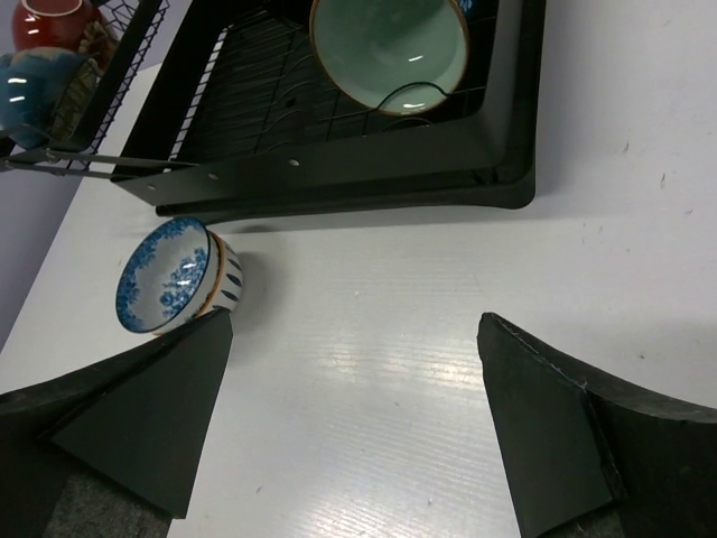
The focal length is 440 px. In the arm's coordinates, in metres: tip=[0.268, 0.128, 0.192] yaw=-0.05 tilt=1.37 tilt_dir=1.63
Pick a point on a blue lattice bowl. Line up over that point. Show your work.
Blue lattice bowl: pixel (170, 275)
Going straight down, the gripper lands at: (499, 404)
Offset right in the picture ≈ -0.315 m
Offset up in the picture ≈ 0.149 m
Picture right, in the arm's axes = (cos(yaw), sin(yaw)) = (cos(-0.05), sin(-0.05)) = (0.999, -0.050)
Picture up, in the arm's axes = (-sin(yaw), cos(yaw)) = (0.050, 0.999)
Move = offset right × picture right + offset up × picture up = -0.315 × (0.999, -0.050) + 0.149 × (0.050, 0.999) = (-0.307, 0.165) m
Target = tip + move = (0.268, 0.128) + (-0.307, 0.165) = (-0.039, 0.293) m
Distance to move = √((-0.307)² + 0.165²) = 0.349 m
Lined up already (within 0.02 m)? 0.349 ≥ 0.02, so no
